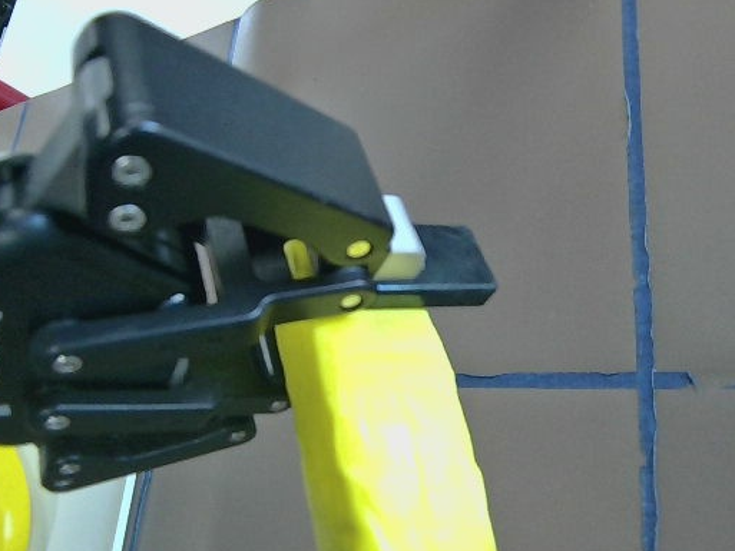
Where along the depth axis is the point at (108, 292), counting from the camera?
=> Approximately 0.128 meters.
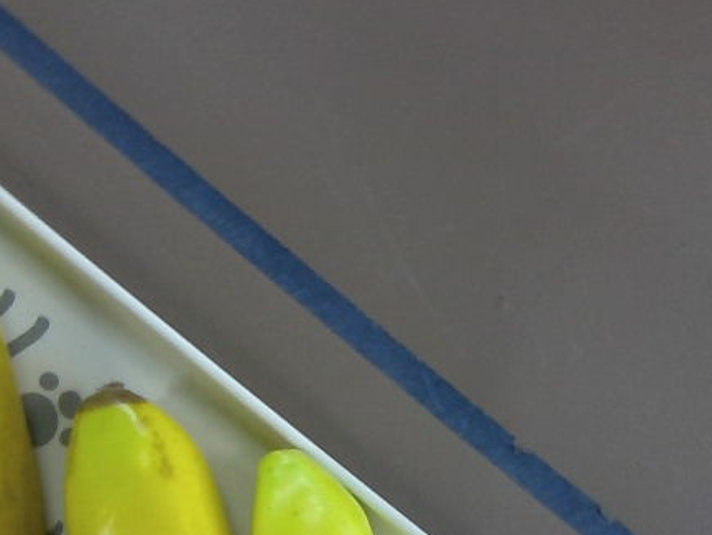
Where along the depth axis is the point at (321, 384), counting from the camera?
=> Approximately 0.213 meters.
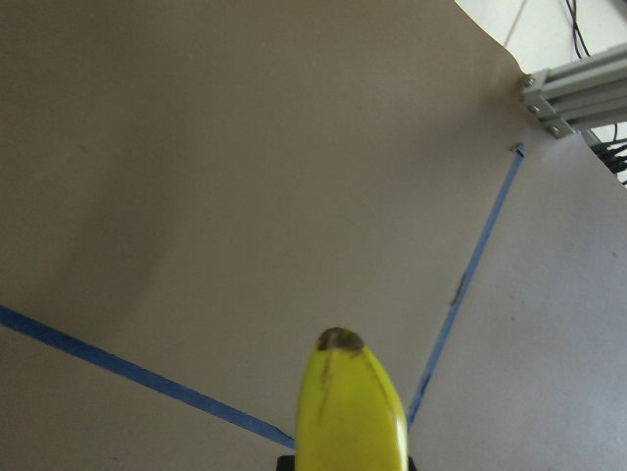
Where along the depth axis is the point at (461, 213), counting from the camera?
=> Approximately 0.419 meters.
